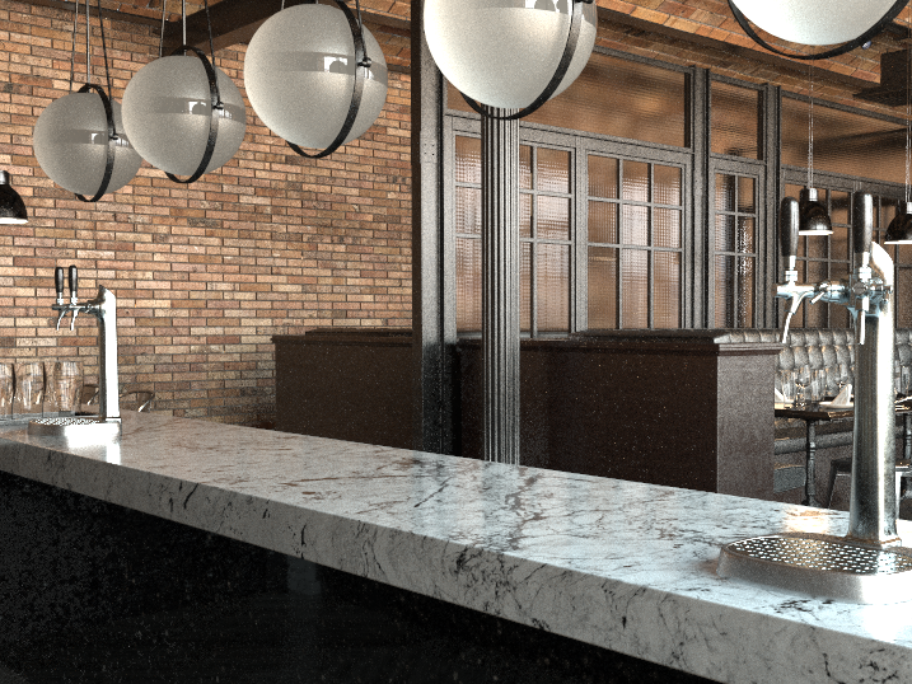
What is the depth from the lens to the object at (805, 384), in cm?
669.4
